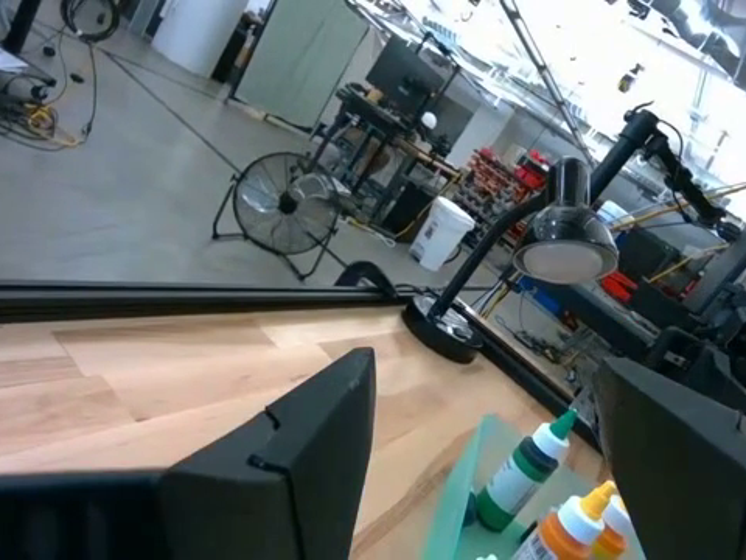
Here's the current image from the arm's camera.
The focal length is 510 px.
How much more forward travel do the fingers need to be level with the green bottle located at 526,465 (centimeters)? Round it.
22 centimeters
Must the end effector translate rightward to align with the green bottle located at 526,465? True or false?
true
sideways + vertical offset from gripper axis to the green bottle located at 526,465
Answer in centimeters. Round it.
right: 5 centimeters, down: 21 centimeters
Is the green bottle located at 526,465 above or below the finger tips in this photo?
below
